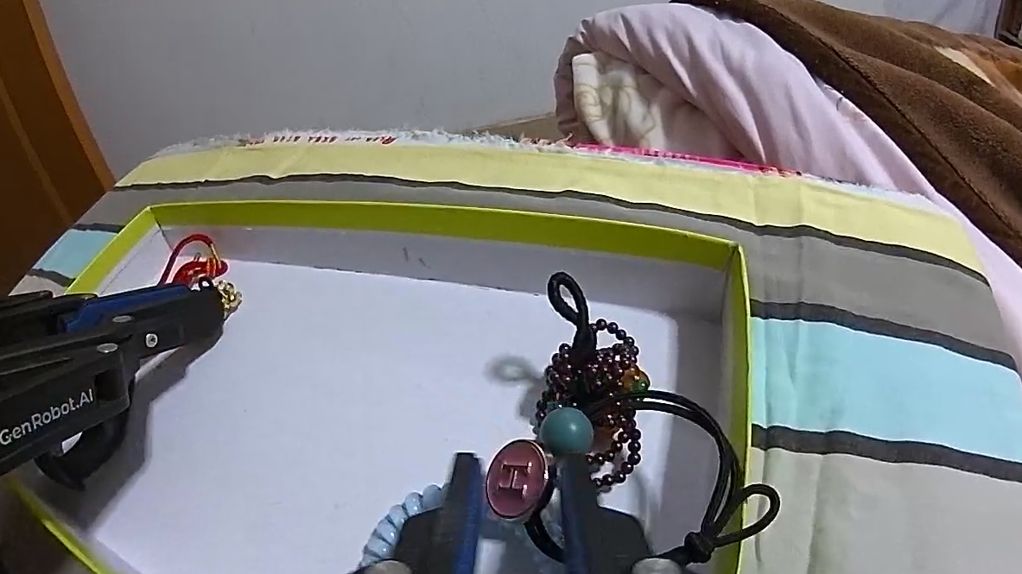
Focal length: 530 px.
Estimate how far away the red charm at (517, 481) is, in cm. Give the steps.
Real size ≈ 2.0 cm
Edges: (517, 439), (517, 520)
Size in pixels = 520 − 439 = 81 px
Distance = focal length × real size / size in pixels = 530 × 2.0 / 81 = 13.1 cm
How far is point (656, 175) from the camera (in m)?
0.24
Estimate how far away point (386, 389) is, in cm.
17.0
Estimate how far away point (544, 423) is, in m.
0.13
